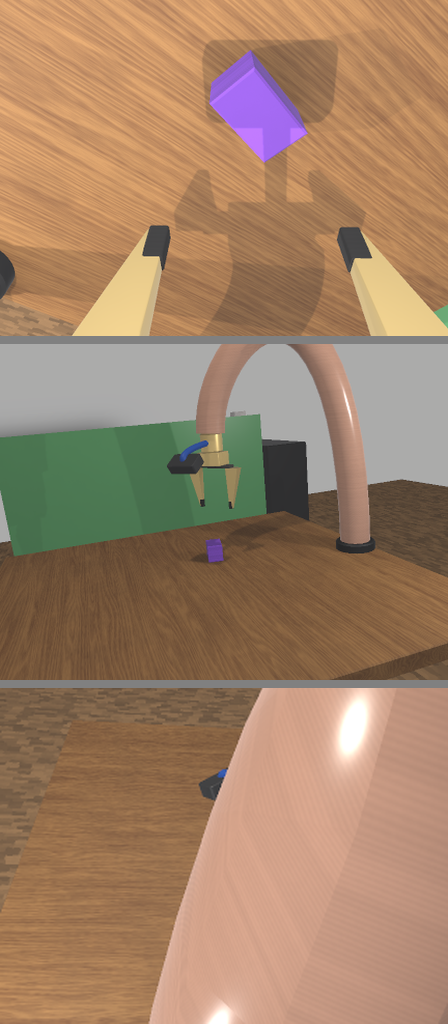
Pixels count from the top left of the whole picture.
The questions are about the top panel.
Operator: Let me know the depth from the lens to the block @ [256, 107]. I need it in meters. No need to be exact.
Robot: 0.21 meters.
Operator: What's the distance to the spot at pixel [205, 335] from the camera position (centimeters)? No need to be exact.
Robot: 42 centimeters.
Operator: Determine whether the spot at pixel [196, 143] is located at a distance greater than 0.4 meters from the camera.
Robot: No.
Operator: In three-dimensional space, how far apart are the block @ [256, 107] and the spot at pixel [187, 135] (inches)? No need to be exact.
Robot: 3 inches.
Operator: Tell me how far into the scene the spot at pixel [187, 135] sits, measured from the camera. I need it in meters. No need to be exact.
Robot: 0.26 meters.
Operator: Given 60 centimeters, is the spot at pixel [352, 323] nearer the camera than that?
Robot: Yes.
